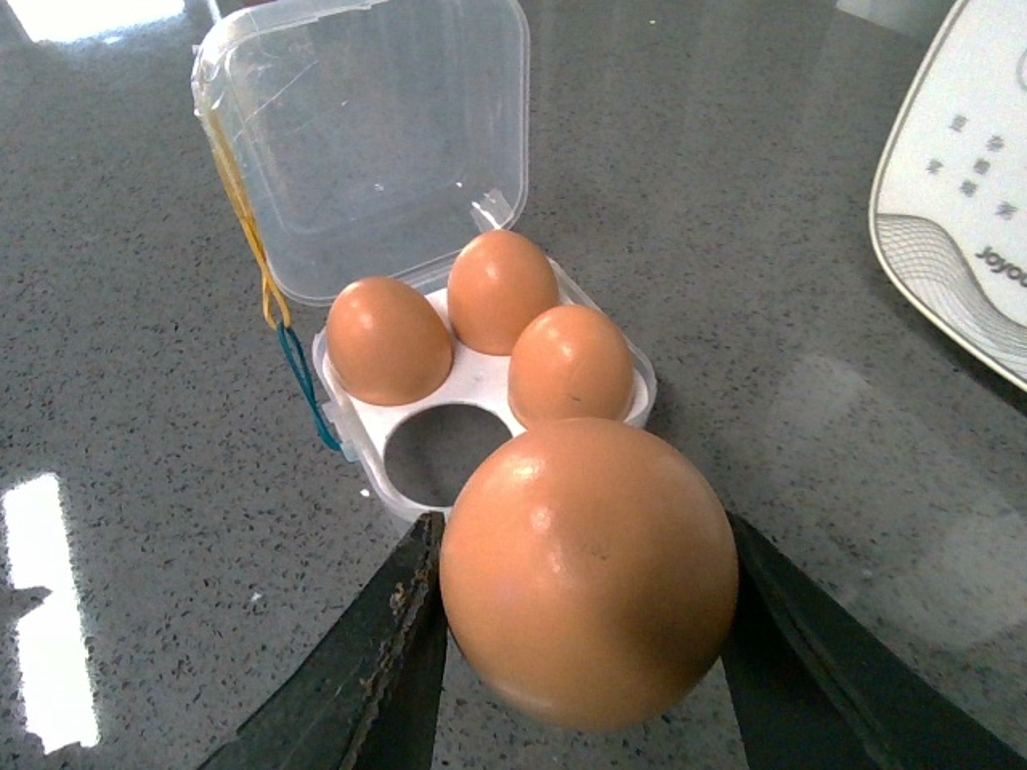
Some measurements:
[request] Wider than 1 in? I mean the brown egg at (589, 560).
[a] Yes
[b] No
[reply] a
